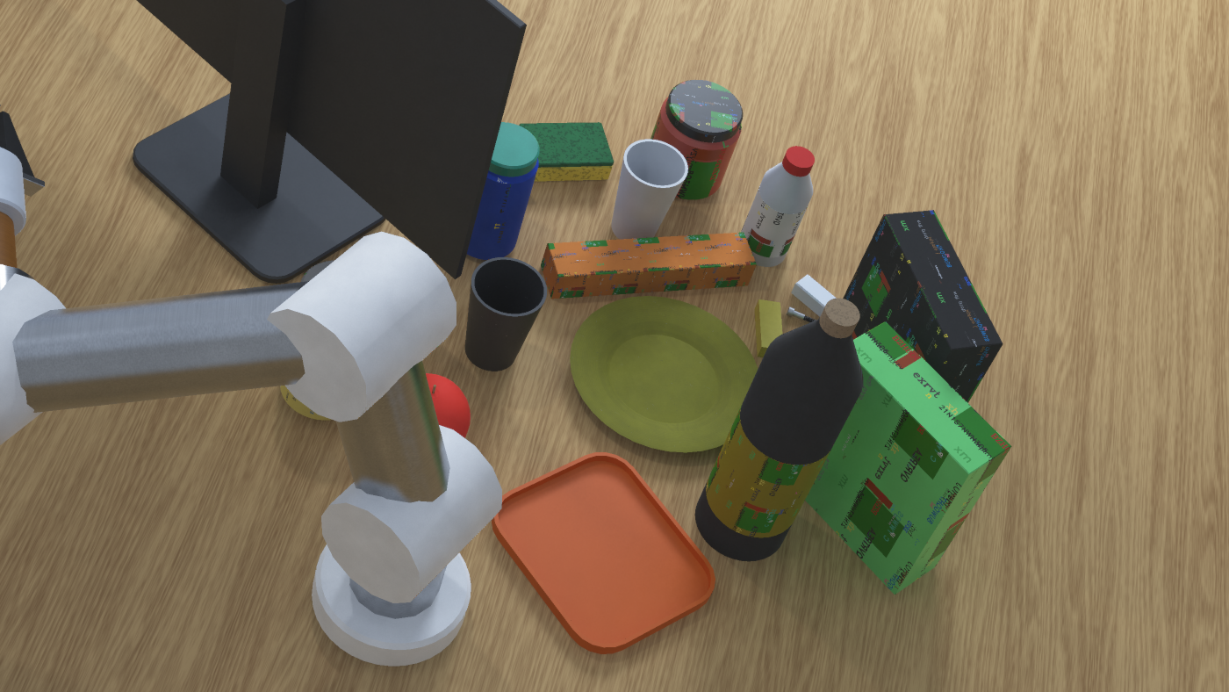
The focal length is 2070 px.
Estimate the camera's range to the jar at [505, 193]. ~1.99 m
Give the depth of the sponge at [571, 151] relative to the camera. ~2.15 m
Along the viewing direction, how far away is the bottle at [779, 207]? ~2.08 m
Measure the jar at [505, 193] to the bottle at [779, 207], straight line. ~0.29 m
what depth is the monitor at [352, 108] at ~1.88 m
